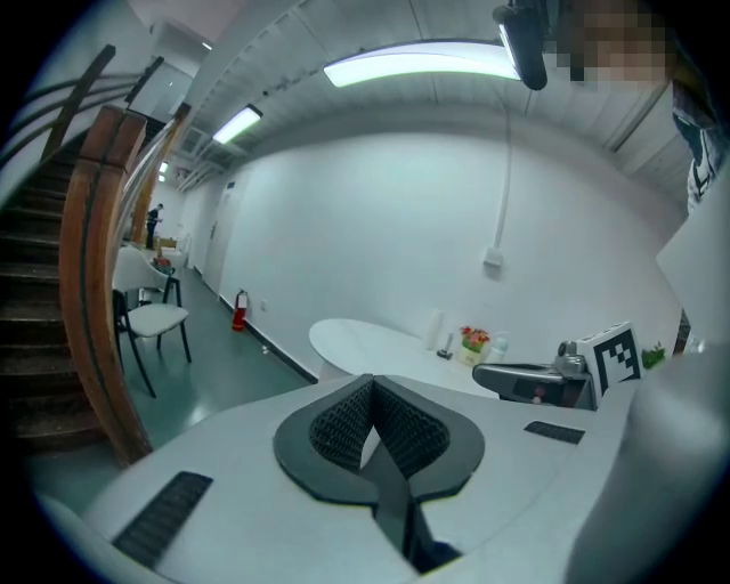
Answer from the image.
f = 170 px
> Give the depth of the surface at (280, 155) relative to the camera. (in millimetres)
~1681 mm.
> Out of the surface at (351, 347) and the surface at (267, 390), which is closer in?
The surface at (351, 347).
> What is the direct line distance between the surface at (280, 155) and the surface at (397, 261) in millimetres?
~2075 mm.
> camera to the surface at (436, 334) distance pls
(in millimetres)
~827 mm.
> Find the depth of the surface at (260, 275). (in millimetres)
~1634 mm.
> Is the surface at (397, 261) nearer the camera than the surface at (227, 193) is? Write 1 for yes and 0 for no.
1
